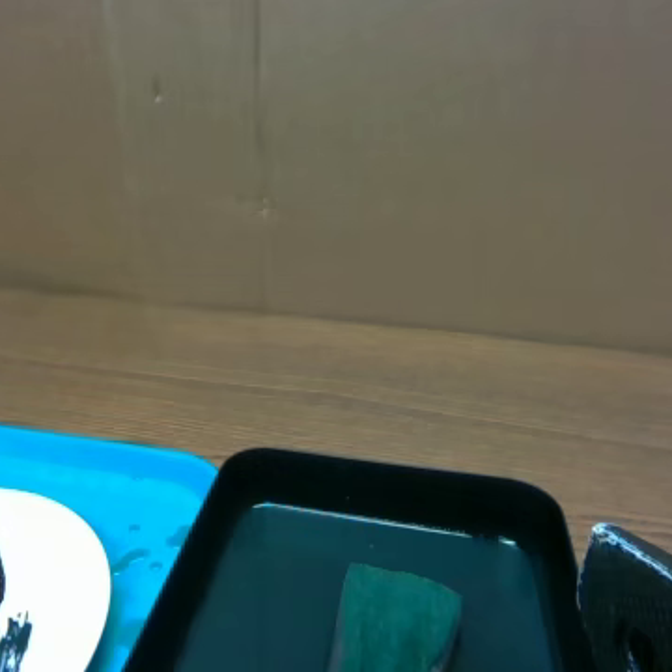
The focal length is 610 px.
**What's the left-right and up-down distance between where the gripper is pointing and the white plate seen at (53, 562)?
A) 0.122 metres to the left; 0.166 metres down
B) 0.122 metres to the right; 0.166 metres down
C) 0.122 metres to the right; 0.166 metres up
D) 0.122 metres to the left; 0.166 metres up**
A

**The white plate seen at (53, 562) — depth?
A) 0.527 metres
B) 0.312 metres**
B

